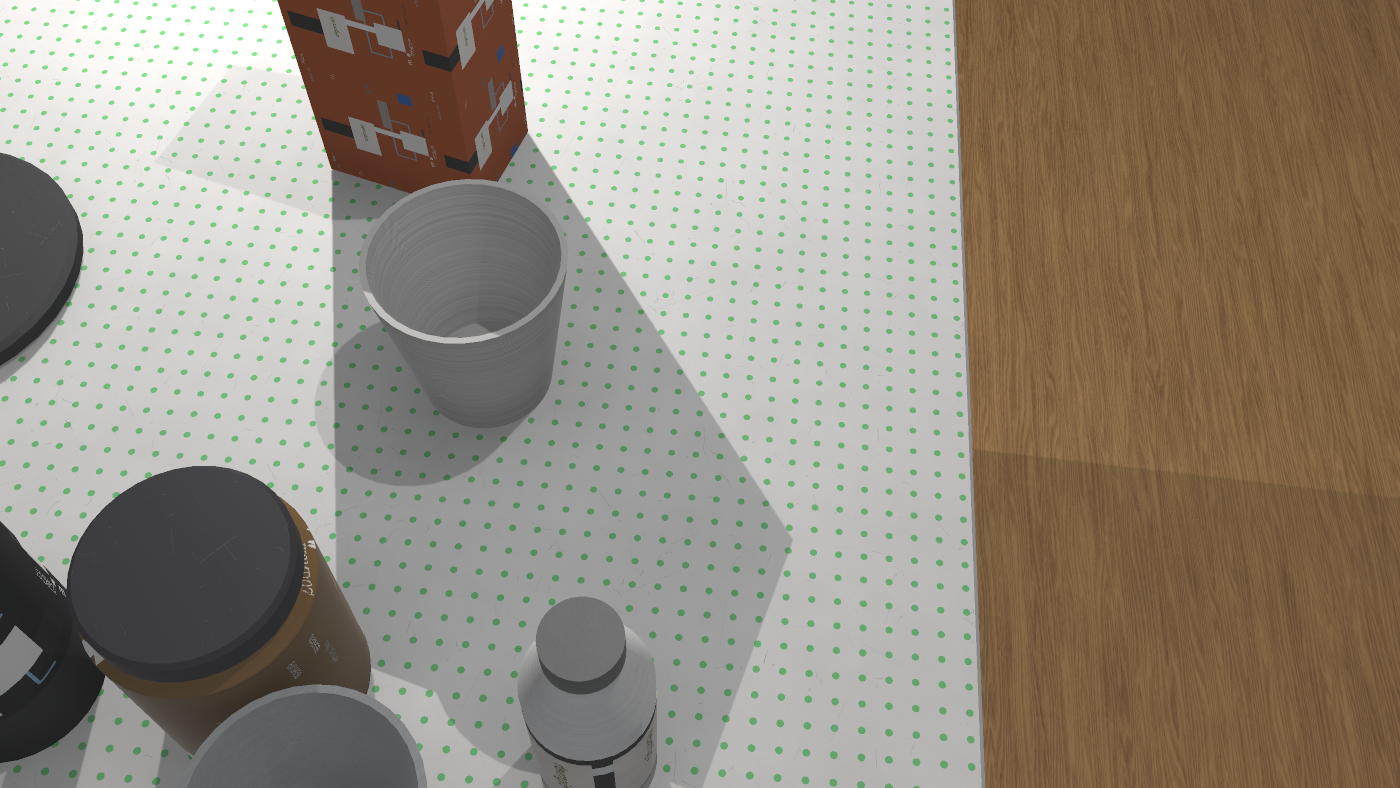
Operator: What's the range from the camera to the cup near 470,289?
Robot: 643 millimetres.
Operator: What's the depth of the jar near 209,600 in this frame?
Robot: 447 millimetres.
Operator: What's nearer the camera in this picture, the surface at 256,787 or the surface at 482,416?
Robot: The surface at 256,787.
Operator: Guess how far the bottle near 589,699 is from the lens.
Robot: 440 millimetres.
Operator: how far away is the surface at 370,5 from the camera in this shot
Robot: 596 millimetres.
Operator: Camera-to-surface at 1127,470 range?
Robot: 1465 millimetres.
